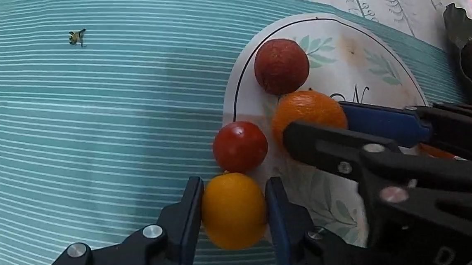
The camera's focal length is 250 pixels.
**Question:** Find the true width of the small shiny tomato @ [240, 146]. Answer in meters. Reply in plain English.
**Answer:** Side to side, the width of the small shiny tomato @ [240, 146] is about 0.028 m.

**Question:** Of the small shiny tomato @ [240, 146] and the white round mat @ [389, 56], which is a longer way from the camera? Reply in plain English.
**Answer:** Out of the small shiny tomato @ [240, 146] and the white round mat @ [389, 56], the one further from the camera is the white round mat.

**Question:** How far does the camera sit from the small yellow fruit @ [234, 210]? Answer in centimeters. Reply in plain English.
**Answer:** Along the camera's viewing axis, the small yellow fruit @ [234, 210] is 10.4 cm out.

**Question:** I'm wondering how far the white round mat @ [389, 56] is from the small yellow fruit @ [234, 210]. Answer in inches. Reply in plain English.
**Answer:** The direct distance between the small yellow fruit @ [234, 210] and the white round mat @ [389, 56] works out to 8.0 in.

